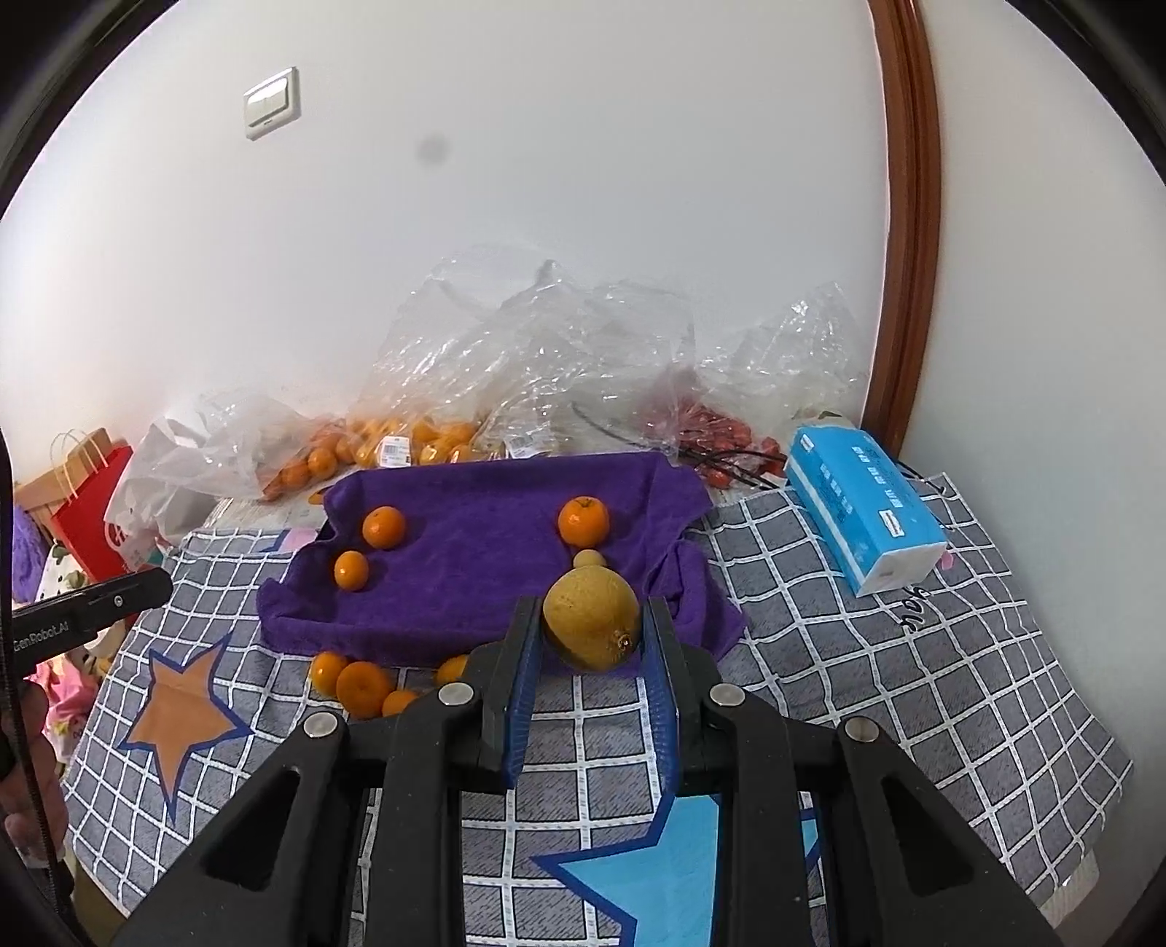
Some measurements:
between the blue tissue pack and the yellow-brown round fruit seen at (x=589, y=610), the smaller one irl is the yellow-brown round fruit.
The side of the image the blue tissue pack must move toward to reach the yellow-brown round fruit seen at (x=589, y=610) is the left.
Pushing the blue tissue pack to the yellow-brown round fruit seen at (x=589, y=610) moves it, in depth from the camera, closer
